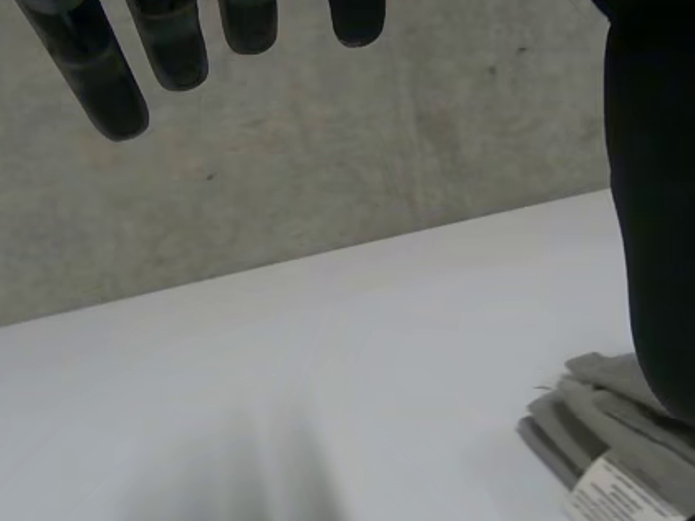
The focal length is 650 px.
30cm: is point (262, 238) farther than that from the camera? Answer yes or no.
Yes
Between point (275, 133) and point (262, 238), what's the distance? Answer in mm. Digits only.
106
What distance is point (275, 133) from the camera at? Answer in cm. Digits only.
64.8
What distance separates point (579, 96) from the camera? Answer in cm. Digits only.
70.7
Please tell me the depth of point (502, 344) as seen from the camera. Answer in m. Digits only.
0.388
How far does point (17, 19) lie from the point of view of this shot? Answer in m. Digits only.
0.579
